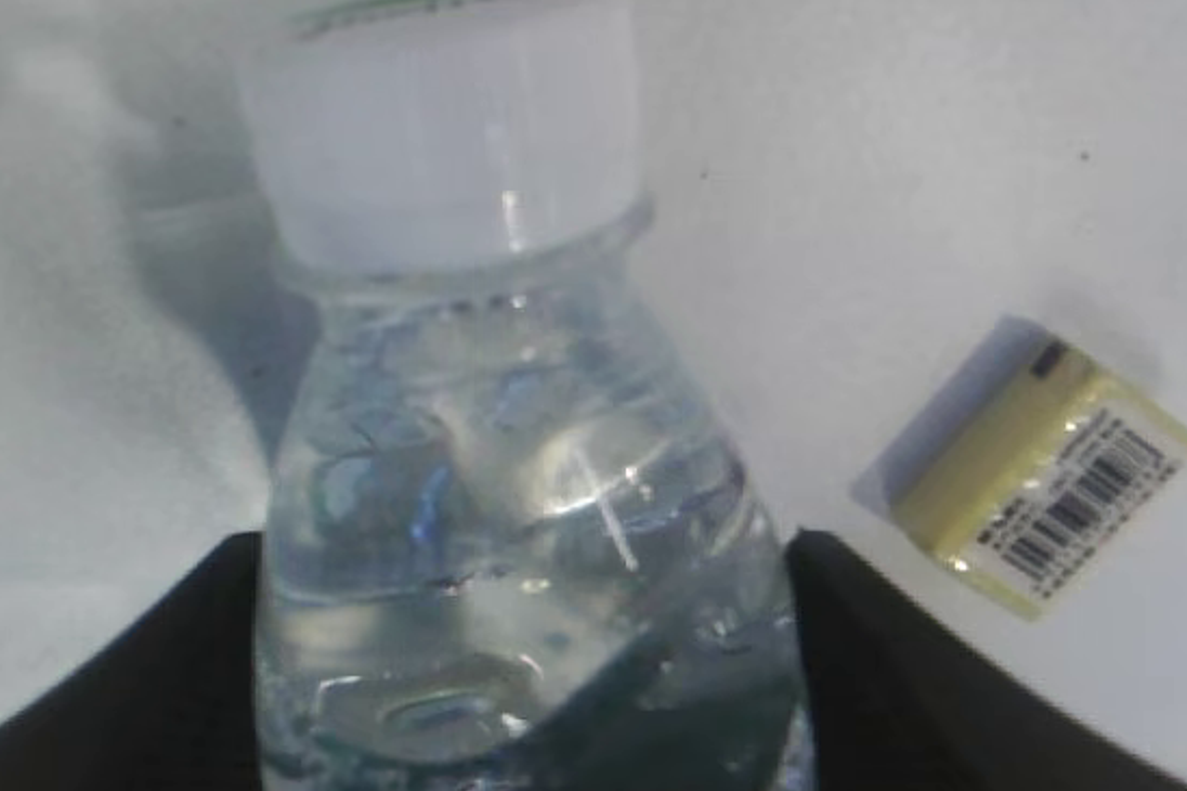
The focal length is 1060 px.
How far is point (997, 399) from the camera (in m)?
0.137
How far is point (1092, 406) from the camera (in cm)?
12.9
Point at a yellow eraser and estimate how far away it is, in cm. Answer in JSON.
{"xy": [1060, 460], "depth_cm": 13.1}
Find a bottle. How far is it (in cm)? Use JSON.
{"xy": [525, 657], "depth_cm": 9.9}
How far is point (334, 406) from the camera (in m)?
0.123
